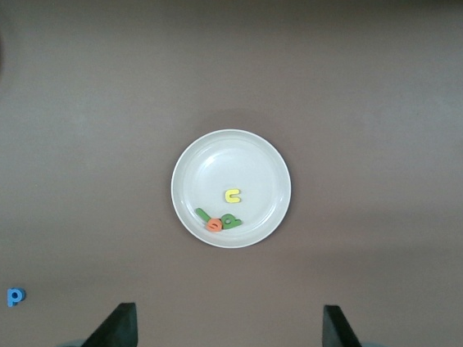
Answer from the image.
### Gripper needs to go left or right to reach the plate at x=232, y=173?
I'd say left.

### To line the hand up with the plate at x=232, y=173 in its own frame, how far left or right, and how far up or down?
Go 0.9 in to the left and 2.2 in up.

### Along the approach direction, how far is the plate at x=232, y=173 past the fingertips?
15.3 in ahead.

